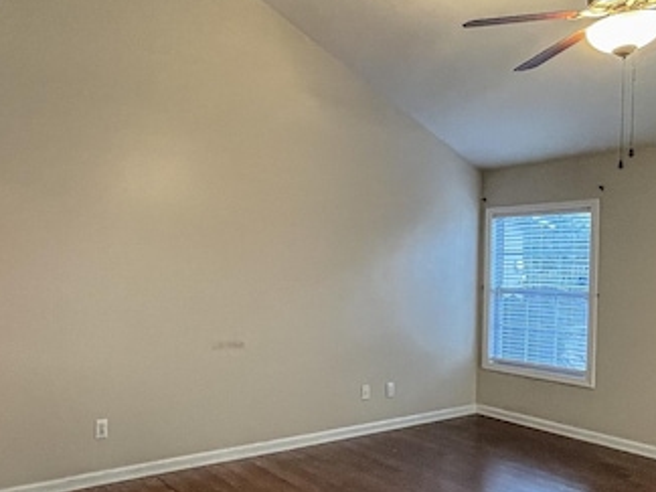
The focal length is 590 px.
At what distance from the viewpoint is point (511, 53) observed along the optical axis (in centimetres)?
429

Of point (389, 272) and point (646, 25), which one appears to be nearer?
point (646, 25)

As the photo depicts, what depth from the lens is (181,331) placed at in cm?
396

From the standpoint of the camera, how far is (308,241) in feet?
15.7

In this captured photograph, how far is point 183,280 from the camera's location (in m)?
3.98

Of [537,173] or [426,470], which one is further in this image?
[537,173]

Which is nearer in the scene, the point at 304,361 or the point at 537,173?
the point at 304,361

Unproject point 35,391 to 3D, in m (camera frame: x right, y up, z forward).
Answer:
(-1.79, -0.89, 3.27)

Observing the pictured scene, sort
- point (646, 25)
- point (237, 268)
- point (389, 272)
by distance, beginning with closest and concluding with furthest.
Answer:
point (646, 25) < point (237, 268) < point (389, 272)

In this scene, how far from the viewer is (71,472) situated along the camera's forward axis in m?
3.41

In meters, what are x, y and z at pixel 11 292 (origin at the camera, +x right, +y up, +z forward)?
(-1.88, -0.27, 3.20)

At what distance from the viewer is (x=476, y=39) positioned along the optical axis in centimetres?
423

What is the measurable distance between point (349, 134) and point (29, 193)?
2706 mm

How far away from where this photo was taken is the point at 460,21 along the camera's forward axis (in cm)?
412

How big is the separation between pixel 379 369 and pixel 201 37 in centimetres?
306

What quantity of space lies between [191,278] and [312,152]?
150cm

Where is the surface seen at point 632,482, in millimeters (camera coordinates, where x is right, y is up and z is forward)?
(2023, -1643, 4365)

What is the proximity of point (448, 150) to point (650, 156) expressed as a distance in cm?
154

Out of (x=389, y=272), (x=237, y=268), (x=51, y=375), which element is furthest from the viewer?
(x=389, y=272)

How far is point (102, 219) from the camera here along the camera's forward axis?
3.60 m

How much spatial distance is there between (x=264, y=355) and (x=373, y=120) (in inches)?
87.9

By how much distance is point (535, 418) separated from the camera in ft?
18.8

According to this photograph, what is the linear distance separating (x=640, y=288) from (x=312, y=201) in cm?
264
